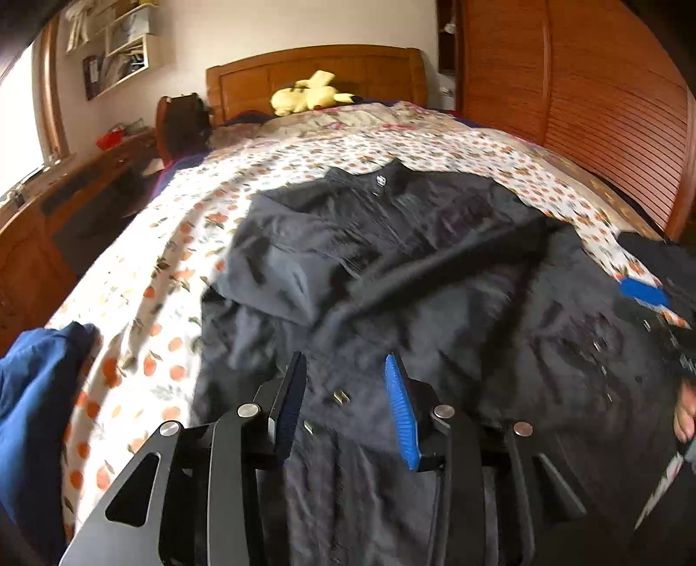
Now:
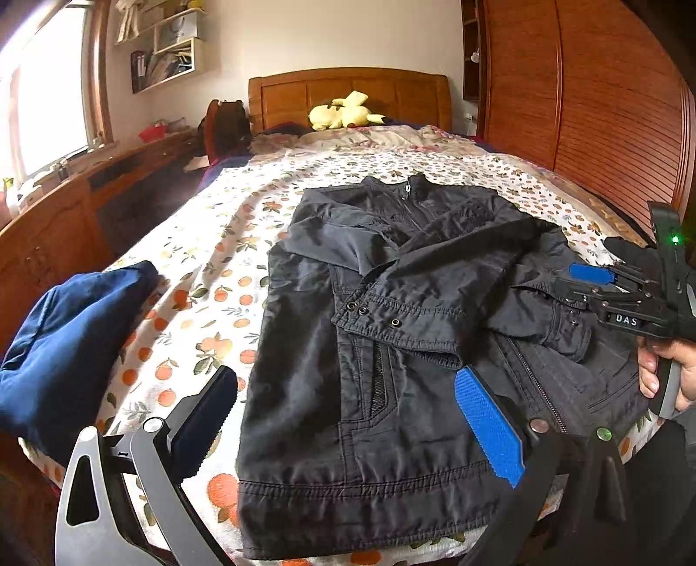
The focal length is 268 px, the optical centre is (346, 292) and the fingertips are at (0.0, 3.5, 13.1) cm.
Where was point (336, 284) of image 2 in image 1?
[282, 352]
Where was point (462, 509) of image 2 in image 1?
out of view
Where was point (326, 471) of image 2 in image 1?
out of view
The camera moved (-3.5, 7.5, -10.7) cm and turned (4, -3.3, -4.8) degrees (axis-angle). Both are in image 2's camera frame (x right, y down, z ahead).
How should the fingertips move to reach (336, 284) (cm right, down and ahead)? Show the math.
In image 1: (282, 352)
Lens distortion: small
Without the rotation = (282, 352) rotated by (-4, 3.3, 4.8) degrees = (292, 366)
Disparity in y = 366 - 284 = 82 px
Pixels from centre = 366 - 292 = 74 px
Depth = (focal length * move down - pixels from centre * move ahead) / disparity = (268 * 7.5 - 74 * (-10.7)) / 82 = (2010 - (-791.8)) / 82 = 2801.8 / 82 = 34.2 cm
Right of the camera = (x - centre x) * depth / focal length = (336 - 346) * 34.2 / 268 = -1.3 cm
Down from the camera = (y - centre y) * depth / focal length = (284 - 292) * 34.2 / 268 = -1.0 cm
Offset = (right, down, depth) - fingertips = (-1.3, -1.0, 34.2) - (0.0, 3.5, 13.1) = (-1.3, -4.5, 21.1) cm
Between the fingers? no
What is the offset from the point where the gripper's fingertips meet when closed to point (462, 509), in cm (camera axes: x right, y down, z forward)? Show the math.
In image 1: out of view, so can't triangulate
Estimated depth ≈ 12.2 cm
Right of the camera ≈ 7.8 cm
Down from the camera ≈ 14.4 cm
Offset = (right, down, depth) - fingertips = (7.8, 14.4, 12.2) - (0.0, 3.5, 13.1) = (7.8, 10.9, -0.9) cm
Between the fingers? no
